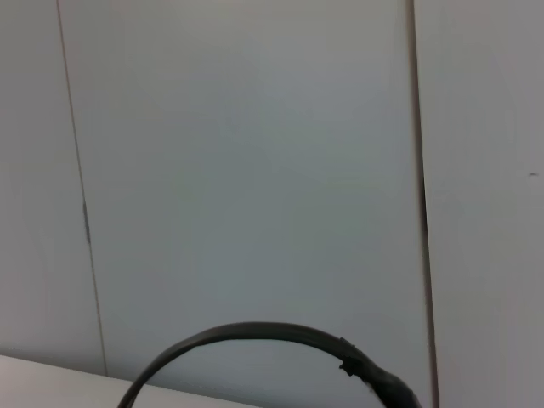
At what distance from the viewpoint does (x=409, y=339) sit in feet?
1.40

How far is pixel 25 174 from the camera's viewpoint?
2.073 feet

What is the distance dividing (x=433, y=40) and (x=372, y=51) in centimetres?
4.7

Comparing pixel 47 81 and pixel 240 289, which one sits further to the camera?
pixel 47 81

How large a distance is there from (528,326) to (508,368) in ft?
0.12

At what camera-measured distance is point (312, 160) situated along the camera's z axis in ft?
1.46

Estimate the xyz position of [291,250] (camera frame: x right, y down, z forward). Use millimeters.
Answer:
(12, 41, 469)

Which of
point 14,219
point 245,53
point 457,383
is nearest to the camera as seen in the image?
point 457,383

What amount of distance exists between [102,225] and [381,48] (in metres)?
0.36

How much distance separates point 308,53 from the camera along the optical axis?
0.43 meters

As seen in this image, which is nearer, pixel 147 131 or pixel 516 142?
pixel 516 142

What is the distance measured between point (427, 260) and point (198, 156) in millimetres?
237

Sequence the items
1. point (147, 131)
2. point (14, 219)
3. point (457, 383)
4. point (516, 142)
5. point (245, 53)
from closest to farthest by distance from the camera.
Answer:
point (516, 142), point (457, 383), point (245, 53), point (147, 131), point (14, 219)

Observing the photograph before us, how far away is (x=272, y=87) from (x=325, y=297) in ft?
0.63

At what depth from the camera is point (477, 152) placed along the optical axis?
0.38 m

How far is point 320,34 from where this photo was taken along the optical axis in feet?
1.38

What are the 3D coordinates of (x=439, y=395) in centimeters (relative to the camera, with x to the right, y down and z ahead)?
(13.1, 15.5, 42.1)

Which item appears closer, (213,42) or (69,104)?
(213,42)

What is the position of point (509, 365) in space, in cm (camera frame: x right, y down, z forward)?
(17.3, 12.0, 38.9)

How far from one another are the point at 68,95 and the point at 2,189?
0.17 metres

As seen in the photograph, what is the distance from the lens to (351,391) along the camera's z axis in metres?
0.46

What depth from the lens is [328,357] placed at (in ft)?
1.53

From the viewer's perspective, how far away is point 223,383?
53.3 cm
